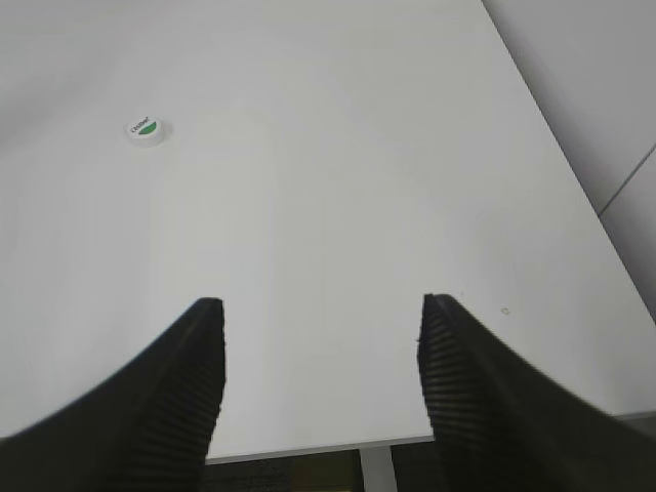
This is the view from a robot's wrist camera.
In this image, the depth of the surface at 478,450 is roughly 8.4 cm.
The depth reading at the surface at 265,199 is 42.0 cm.
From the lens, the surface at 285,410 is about 32.0 cm away.
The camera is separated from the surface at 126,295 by 36.0 cm.
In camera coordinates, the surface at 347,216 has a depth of 41.4 cm.
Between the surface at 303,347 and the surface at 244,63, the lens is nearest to the surface at 303,347.
